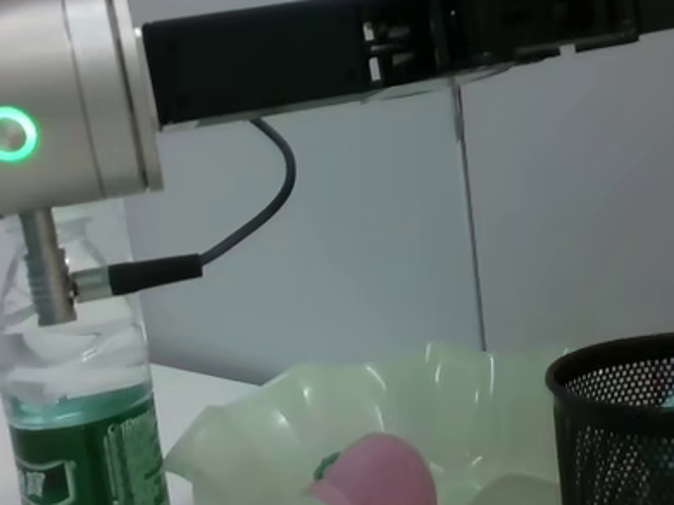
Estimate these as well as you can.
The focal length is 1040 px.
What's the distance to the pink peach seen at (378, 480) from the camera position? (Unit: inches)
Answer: 16.4 inches
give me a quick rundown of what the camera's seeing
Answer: A wavy-edged pale green bowl sits at the bottom with a pink peach-like item in it, between a clear bottle with a green label on the left and a black mesh container on the right. Part of a silver and black robot arm with a cable and a lit green ring crosses the top. Behind it all is a plain grey-white wall with a vertical seam.
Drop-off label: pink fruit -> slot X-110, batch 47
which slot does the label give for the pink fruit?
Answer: X-110
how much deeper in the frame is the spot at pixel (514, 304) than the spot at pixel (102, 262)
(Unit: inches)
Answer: 4.6 inches
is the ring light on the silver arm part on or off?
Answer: On, glowing green
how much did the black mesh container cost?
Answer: Can't tell from the photo
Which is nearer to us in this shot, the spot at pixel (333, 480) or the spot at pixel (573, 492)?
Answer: the spot at pixel (573, 492)
